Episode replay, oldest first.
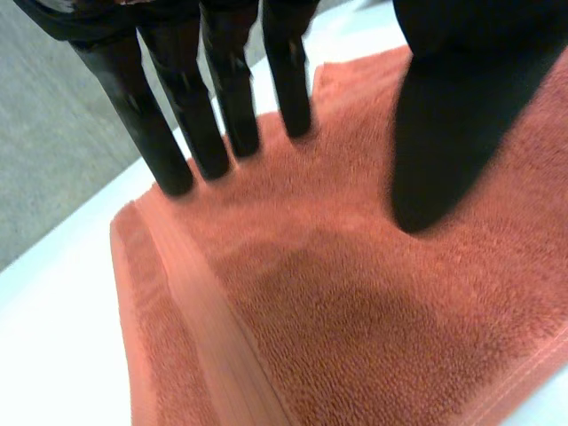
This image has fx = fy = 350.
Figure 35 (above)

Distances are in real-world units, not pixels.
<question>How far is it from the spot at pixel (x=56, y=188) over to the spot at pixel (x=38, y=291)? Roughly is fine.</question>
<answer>Roughly 0.25 m.</answer>
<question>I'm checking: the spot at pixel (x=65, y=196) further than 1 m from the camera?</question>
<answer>no</answer>
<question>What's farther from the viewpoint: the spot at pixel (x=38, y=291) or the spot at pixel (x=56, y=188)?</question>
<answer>My answer is the spot at pixel (x=56, y=188).</answer>
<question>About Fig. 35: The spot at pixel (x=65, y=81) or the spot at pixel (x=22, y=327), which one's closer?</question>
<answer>The spot at pixel (x=22, y=327) is the nearer one.</answer>
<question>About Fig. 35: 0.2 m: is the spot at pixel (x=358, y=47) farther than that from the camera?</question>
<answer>yes</answer>
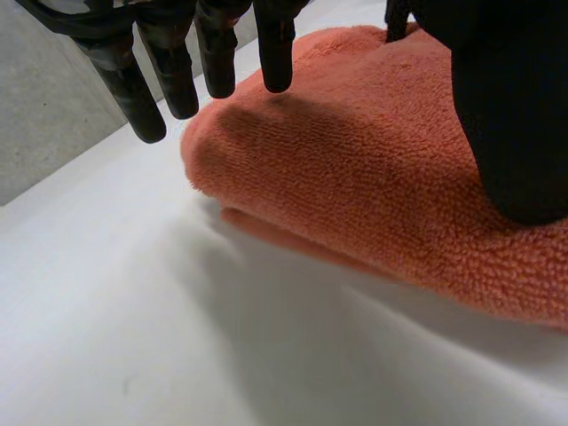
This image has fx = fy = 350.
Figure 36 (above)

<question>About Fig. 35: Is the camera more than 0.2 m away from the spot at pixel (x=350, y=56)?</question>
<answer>yes</answer>
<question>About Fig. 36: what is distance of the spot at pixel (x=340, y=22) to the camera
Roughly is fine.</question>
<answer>It's 0.50 m away.</answer>
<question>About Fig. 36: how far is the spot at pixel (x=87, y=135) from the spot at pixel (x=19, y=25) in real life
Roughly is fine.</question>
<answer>Best guess: 0.17 m.</answer>
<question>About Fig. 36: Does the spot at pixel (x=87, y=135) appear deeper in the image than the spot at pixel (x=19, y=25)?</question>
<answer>yes</answer>
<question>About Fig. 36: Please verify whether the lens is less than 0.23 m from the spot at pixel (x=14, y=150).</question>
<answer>no</answer>
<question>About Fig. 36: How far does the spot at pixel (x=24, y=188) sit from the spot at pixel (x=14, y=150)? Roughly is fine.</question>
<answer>It comes to 0.06 m.</answer>
